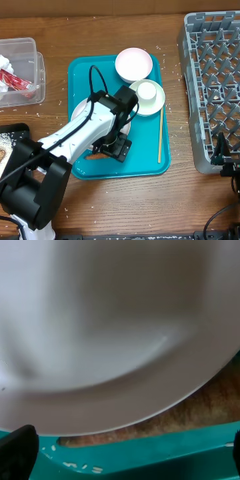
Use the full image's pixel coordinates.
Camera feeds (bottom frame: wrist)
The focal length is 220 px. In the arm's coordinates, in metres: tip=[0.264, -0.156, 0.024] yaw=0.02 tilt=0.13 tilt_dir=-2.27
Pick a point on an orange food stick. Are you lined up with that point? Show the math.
Orange food stick: at (236, 393)
Going straight down, the gripper lands at: (135, 427)
Gap right in the image ≈ 0.038 m
Gap up in the image ≈ 0.026 m
Image right, in the arm's axes = (cos(yaw), sin(yaw)) = (cos(0.02), sin(0.02)) = (1.000, 0.020)
Image up, in the arm's axes = (-sin(yaw), cos(yaw)) = (-0.020, 1.000)
Move = gap right × image right + gap up × image up = 0.038 × (1.000, 0.020) + 0.026 × (-0.020, 1.000) = (0.037, 0.027) m
Target = tip + move = (0.264, -0.156) + (0.037, 0.027) = (0.301, -0.129) m
Distance to move = √(0.037² + 0.027²) = 0.046 m
Lined up (within 0.02 m)? 0.046 ≥ 0.02, so no
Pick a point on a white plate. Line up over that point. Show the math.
White plate: at (90, 327)
Going straight down, the gripper lands at: (135, 427)
Gap right in the image ≈ -0.023 m
Gap up in the image ≈ 0.039 m
Image right, in the arm's axes = (cos(yaw), sin(yaw)) = (cos(0.02), sin(0.02)) = (1.000, 0.020)
Image up, in the arm's axes = (-sin(yaw), cos(yaw)) = (-0.020, 1.000)
Move = gap right × image right + gap up × image up = -0.023 × (1.000, 0.020) + 0.039 × (-0.020, 1.000) = (-0.024, 0.039) m
Target = tip + move = (0.264, -0.156) + (-0.024, 0.039) = (0.240, -0.117) m
Distance to move = √((-0.024)² + 0.039²) = 0.046 m
Lined up already (within 0.02 m)? 0.046 ≥ 0.02, so no
